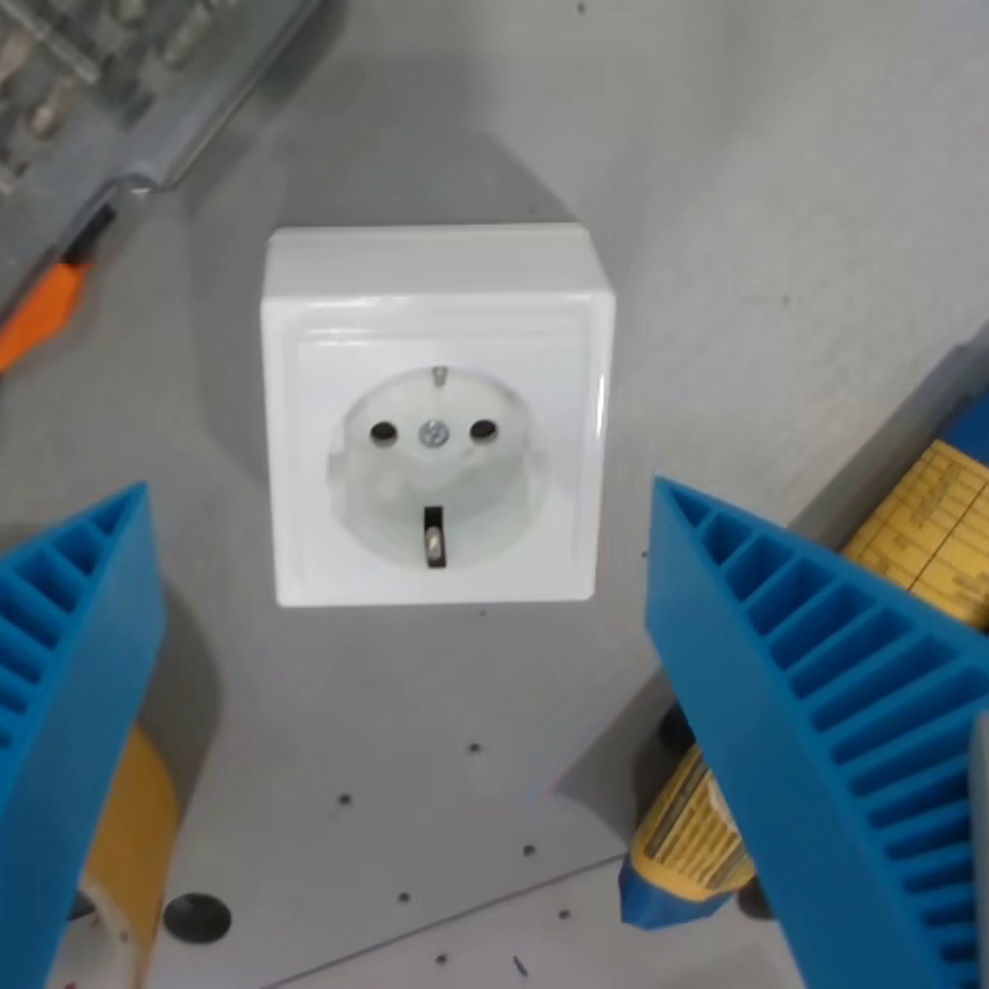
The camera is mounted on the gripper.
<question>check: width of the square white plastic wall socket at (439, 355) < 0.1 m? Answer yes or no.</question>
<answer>yes</answer>
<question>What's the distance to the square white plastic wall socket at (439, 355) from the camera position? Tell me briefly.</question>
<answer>The square white plastic wall socket at (439, 355) lies at roughly 0.214 m from the camera.</answer>
